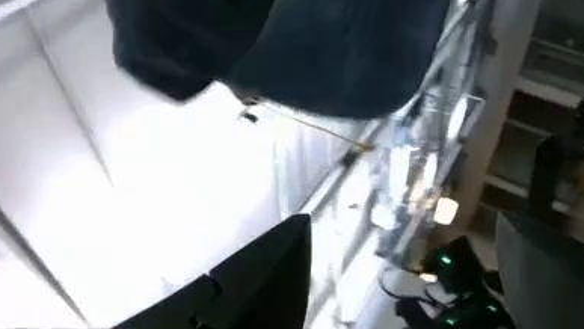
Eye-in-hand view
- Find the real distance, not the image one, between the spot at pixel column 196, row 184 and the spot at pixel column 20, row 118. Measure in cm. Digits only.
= 124.5
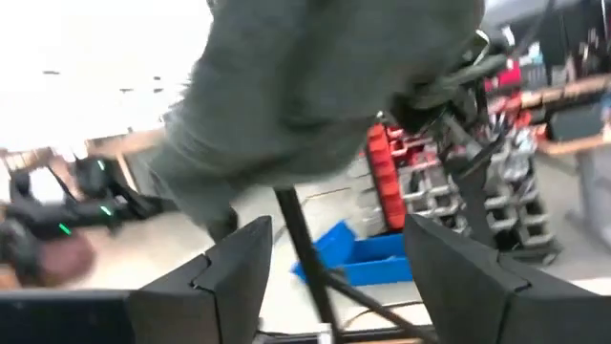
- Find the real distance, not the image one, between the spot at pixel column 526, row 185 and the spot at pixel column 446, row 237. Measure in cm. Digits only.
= 239.6
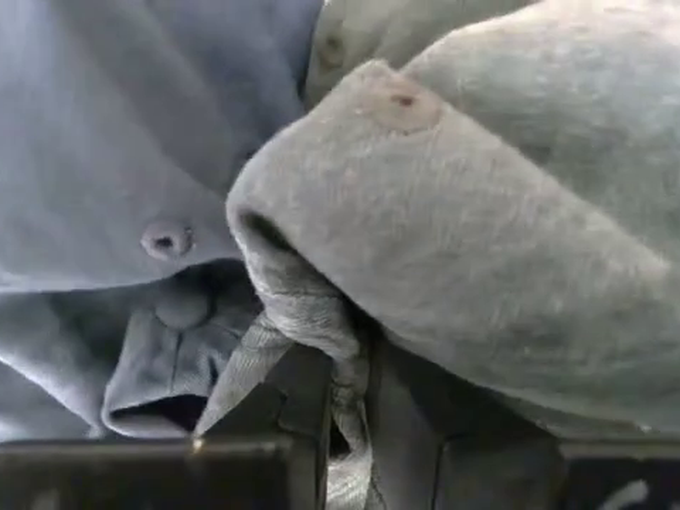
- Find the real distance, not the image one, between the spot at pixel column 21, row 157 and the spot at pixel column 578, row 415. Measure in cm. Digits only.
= 12.2
